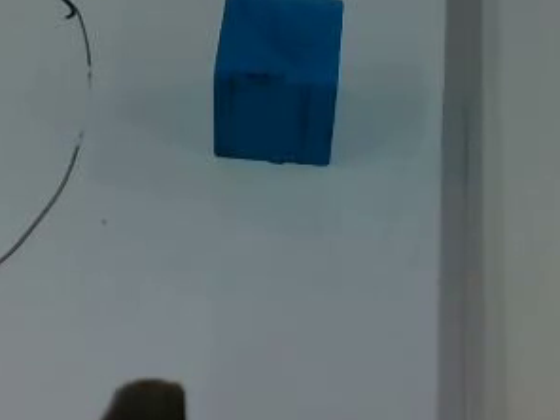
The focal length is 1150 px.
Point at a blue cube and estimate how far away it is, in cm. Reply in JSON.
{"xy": [280, 42], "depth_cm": 45.6}
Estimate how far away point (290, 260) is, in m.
0.450
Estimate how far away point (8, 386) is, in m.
0.416
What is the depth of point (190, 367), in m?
0.419
